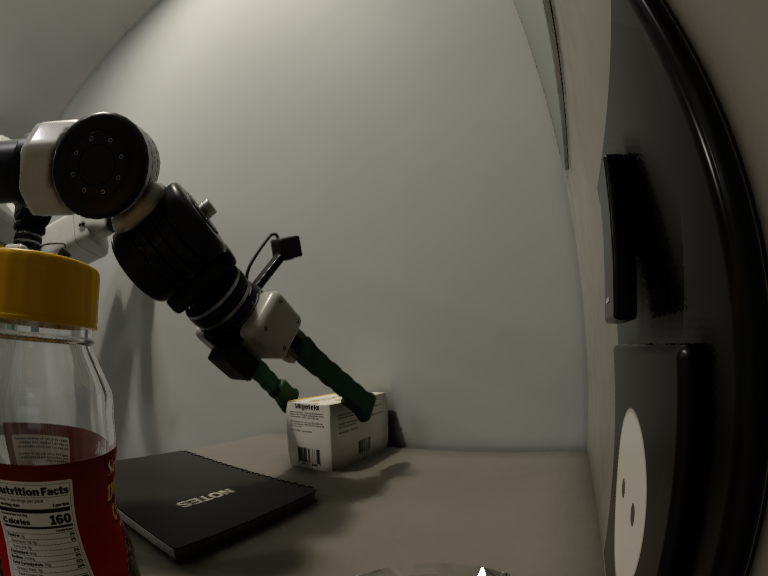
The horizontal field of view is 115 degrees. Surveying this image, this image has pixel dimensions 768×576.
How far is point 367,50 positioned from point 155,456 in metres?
0.74

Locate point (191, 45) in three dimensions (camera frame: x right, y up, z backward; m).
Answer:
(-0.664, 0.836, -1.014)

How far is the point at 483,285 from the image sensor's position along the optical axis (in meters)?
0.48

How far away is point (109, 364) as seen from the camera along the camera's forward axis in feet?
3.06

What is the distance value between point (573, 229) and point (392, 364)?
303 mm

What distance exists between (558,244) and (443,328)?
186mm

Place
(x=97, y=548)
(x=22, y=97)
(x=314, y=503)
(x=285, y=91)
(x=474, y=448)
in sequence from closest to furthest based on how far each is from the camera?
(x=97, y=548) → (x=314, y=503) → (x=474, y=448) → (x=285, y=91) → (x=22, y=97)

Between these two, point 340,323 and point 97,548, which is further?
point 340,323

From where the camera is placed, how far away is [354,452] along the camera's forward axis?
1.372 ft

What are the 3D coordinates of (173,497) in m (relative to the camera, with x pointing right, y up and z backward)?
(-0.170, -0.169, -0.243)

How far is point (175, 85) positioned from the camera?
99.5 cm

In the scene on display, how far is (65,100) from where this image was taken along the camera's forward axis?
197.3cm

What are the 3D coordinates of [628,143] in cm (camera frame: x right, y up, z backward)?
(5.7, 3.4, -7.3)

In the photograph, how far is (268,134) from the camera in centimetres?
71.6

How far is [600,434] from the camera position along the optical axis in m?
0.24

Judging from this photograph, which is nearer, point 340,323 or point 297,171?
point 340,323

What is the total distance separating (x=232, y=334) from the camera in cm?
30.1

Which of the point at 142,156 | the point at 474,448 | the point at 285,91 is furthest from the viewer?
the point at 285,91

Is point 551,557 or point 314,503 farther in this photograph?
point 314,503

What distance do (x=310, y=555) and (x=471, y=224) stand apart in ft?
1.41

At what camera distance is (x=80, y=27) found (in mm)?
1393

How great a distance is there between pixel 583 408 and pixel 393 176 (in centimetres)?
42.1

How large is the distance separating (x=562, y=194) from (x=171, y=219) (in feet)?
1.45
